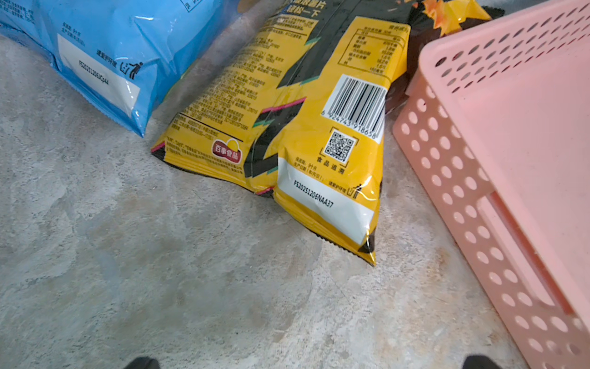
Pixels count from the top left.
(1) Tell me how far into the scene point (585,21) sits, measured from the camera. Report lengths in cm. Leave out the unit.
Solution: 26.5
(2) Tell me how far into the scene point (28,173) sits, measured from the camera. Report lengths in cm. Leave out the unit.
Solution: 23.0
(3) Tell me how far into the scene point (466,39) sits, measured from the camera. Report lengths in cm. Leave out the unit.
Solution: 19.8
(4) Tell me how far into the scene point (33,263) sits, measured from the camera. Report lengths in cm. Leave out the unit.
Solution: 21.0
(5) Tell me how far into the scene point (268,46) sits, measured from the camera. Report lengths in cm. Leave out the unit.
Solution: 21.4
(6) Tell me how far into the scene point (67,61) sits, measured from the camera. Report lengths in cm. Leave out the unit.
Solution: 21.1
